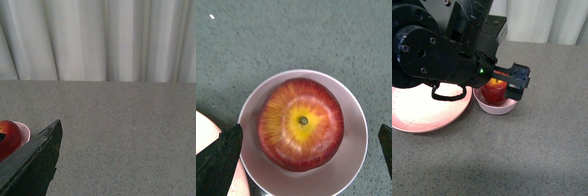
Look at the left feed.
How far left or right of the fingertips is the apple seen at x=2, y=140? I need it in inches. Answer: Left 9.1 in
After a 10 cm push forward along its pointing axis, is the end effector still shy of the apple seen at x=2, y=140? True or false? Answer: True
